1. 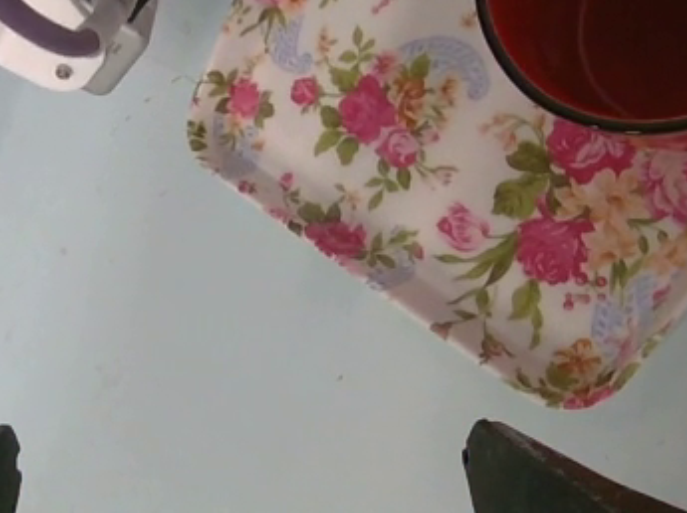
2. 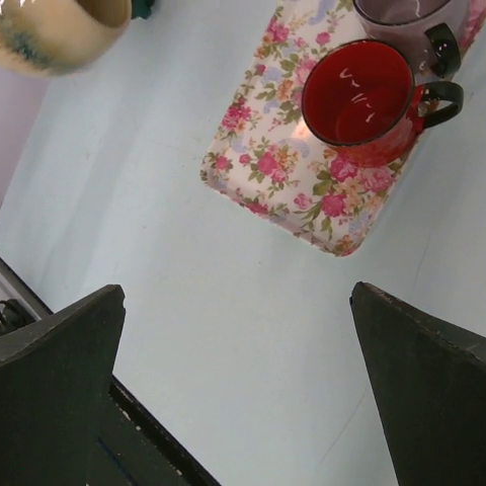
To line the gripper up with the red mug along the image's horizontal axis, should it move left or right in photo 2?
Right.
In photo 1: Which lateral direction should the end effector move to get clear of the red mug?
Left.
